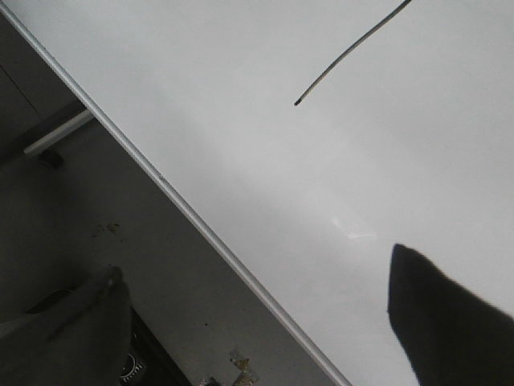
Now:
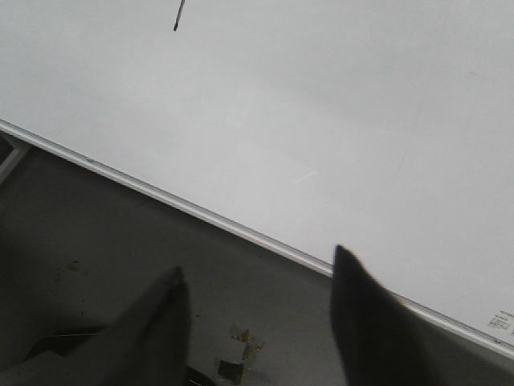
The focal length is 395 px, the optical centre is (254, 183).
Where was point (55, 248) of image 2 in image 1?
[103, 204]
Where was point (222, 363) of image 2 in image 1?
[212, 380]
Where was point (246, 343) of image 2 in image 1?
[241, 372]
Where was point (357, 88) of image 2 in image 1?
[478, 257]
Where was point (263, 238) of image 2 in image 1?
[302, 336]
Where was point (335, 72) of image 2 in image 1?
[458, 229]
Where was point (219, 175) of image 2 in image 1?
[282, 256]
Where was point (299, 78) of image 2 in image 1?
[412, 214]
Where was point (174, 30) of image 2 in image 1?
[295, 105]
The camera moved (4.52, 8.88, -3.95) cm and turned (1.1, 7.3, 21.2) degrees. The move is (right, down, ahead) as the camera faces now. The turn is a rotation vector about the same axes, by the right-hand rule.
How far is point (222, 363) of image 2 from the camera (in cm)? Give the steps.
Match in image 1: (212, 380)
Lens distortion: small
Corrected for the turn = (212, 380) rotated by (-1.1, -7.3, -21.2) degrees = (238, 403)
Disparity in y = 403 - 363 = 40 px
Pixels from centre = 403 - 183 = 220 px
Depth = (focal length * move down - pixels from centre * move ahead) / disparity = (395 * 8.88 - 220 * (-3.95)) / 40 = (3507.6 - (-869)) / 40 = 4376.6 / 40 = 109.4 cm
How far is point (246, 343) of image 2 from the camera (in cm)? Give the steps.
Match in image 1: (241, 372)
Lens distortion: small
Corrected for the turn = (241, 372) rotated by (-1.1, -7.3, -21.2) degrees = (263, 382)
Disparity in y = 382 - 343 = 39 px
Pixels from centre = 382 - 183 = 199 px
Depth = (focal length * move down - pixels from centre * move ahead) / disparity = (395 * 8.88 - 199 * (-3.95)) / 39 = (3507.6 - (-786.05)) / 39 = 4293.65 / 39 = 110.1 cm
